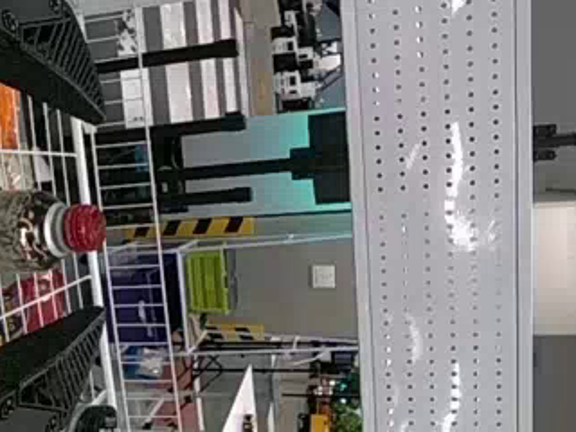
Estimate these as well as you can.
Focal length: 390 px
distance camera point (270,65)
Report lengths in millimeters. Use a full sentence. The range from the camera to point (270,65) is 7663 mm.
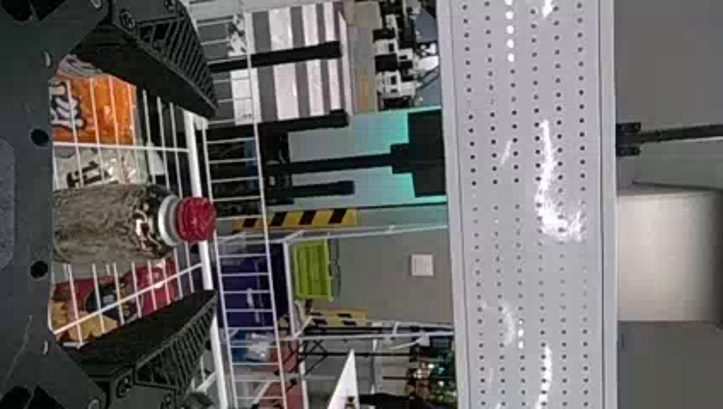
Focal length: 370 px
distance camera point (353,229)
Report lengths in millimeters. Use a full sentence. The range from the camera to point (353,229) is 2181 mm.
